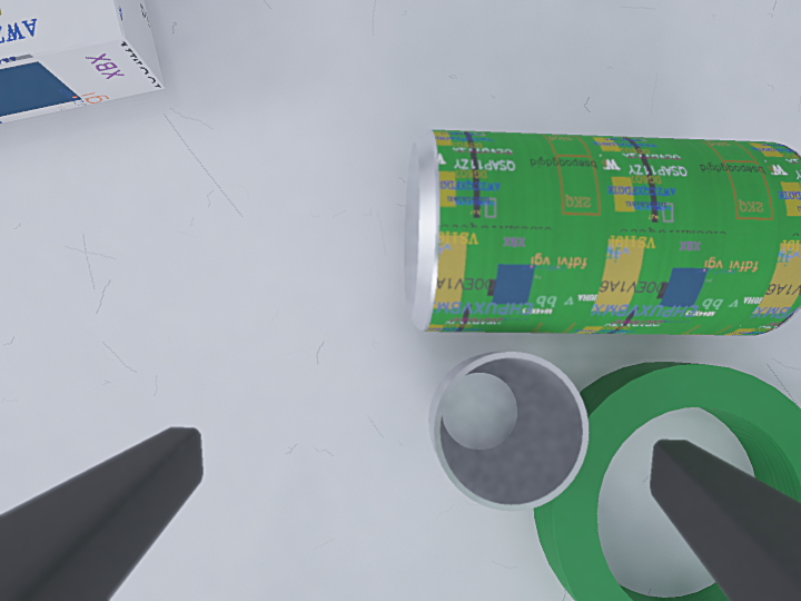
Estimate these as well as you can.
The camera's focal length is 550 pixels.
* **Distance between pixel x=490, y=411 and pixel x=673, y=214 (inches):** 3.8
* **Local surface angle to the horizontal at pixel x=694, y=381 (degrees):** 0
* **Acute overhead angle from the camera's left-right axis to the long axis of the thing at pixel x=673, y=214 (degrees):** 1
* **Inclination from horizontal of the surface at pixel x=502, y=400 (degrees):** 0
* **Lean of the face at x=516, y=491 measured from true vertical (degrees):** 2
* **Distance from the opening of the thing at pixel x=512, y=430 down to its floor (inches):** 1.8
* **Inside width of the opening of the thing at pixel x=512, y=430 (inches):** 1.7
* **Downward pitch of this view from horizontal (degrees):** 84
